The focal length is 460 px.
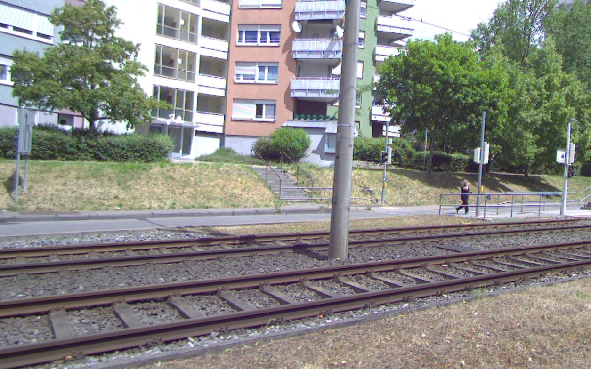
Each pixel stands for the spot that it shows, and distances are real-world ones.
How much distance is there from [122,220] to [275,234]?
517cm

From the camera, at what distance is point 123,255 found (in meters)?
7.67

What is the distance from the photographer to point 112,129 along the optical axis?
27.3 meters

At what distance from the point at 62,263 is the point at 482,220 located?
494 inches

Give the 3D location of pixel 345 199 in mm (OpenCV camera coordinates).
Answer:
(953, 275, 8700)

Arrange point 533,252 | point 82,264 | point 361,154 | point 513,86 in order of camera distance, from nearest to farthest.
point 82,264 < point 533,252 < point 513,86 < point 361,154

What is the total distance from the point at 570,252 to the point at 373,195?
1424 centimetres

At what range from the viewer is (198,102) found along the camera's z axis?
37.9 metres

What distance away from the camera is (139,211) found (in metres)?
16.0

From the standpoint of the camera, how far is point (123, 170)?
768 inches

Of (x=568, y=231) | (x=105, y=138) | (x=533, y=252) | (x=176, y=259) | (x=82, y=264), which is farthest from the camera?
(x=105, y=138)

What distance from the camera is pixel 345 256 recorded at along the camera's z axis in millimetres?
8475

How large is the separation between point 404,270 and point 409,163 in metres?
30.2

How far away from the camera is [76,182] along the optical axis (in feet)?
58.1

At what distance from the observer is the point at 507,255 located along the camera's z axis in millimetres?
9386

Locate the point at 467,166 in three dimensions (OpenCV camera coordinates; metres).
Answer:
(15.04, -1.47, 39.78)

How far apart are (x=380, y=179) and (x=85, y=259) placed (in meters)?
18.3

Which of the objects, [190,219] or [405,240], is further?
[190,219]

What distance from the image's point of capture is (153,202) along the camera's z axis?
17824 mm

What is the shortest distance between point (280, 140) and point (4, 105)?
1624cm

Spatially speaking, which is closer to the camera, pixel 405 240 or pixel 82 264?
pixel 82 264

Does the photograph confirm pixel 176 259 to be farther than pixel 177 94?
No

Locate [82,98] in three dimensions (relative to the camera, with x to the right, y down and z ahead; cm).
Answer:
(-994, -388, 2208)
